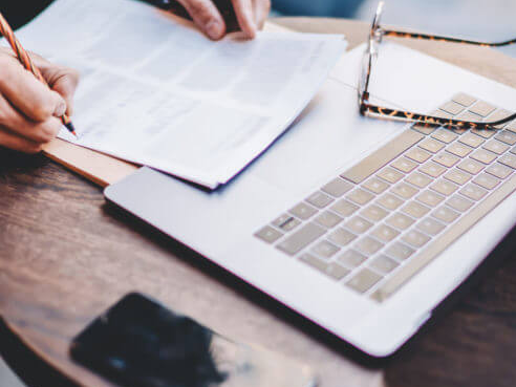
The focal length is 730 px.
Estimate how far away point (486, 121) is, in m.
0.56
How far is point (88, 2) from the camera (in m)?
0.70
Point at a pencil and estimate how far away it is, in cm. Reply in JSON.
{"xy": [7, 33], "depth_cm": 52.6}
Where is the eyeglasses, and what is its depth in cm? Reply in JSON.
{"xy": [413, 115], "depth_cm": 54.8}
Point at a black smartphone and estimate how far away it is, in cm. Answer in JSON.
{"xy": [195, 368], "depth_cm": 38.5}
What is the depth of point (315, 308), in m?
0.41
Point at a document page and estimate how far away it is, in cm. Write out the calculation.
Position in the image: (176, 82)
Edges: (0, 41), (302, 107)
Size in pixels = sqrt((302 - 0)^2 + (107 - 41)^2) = 309 px
Physical size ≈ 24.9 cm
Distance from the camera = focal length * physical size / size in pixels = 730 * 24.9 / 309 = 58.8 cm
